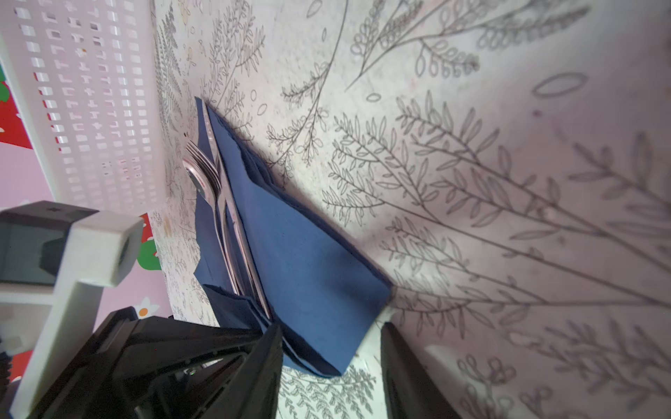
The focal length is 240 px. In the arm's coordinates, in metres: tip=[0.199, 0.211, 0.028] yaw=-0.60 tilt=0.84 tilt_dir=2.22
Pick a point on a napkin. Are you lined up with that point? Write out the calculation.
Napkin: pixel (327, 291)
Where the gripper would land, going straight down: (354, 319)
Error right in the picture ≈ -0.017 m
Error up in the picture ≈ 0.007 m
Picture right, in the arm's axes = (cos(yaw), sin(yaw)) = (cos(-0.60), sin(-0.60)) = (0.825, -0.565)
Picture up, in the arm's axes = (-sin(yaw), cos(yaw)) = (0.565, 0.825)
Move = error right * picture right + error up * picture up = -0.017 * (0.825, -0.565) + 0.007 * (0.565, 0.825) = (-0.010, 0.015) m
Target = tip + move = (0.199, 0.211) + (-0.010, 0.015) = (0.189, 0.226) m
Distance to move = sqrt((-0.010)^2 + 0.015^2) = 0.018 m
Lined up (within 0.02 m)? 0.018 < 0.02, so yes
